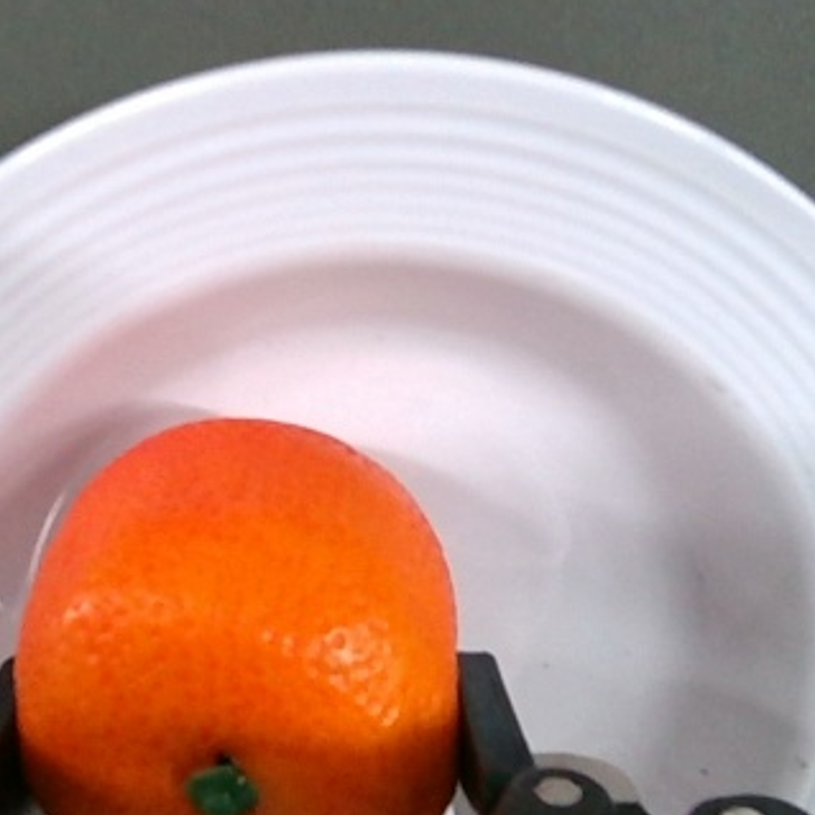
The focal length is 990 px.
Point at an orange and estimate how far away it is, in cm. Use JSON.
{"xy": [241, 701], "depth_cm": 12.1}
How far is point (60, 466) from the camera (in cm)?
17.4
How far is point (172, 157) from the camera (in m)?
0.148
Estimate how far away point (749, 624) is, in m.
0.183
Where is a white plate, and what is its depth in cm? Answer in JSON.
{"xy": [683, 440], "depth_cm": 17.4}
